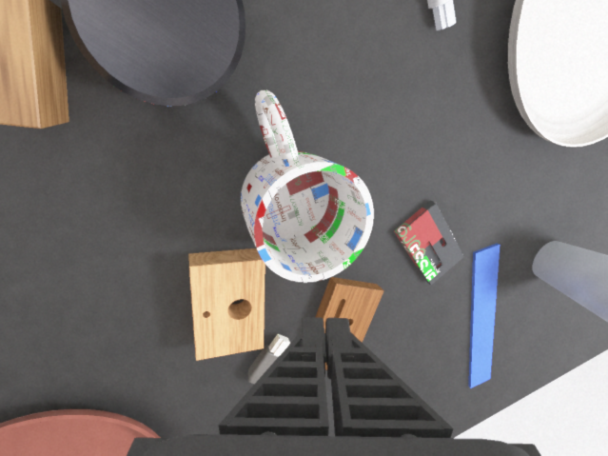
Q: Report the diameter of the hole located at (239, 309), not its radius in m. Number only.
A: 0.018
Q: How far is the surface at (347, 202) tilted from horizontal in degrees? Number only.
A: 89
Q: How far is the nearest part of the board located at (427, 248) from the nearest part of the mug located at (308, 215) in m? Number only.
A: 0.070
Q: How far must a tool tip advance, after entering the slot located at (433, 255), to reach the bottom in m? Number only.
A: 0.004
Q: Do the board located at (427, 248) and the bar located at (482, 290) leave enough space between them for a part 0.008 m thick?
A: yes
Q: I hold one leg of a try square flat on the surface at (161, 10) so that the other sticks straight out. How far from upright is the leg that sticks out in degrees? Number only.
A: 0
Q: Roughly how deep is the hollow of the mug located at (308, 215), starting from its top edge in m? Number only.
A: 0.057
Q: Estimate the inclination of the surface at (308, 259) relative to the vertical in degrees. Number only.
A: 1
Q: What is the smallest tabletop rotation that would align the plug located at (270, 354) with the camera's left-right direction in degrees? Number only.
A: 54
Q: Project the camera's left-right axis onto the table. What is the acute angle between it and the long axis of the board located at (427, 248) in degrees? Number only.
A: 54
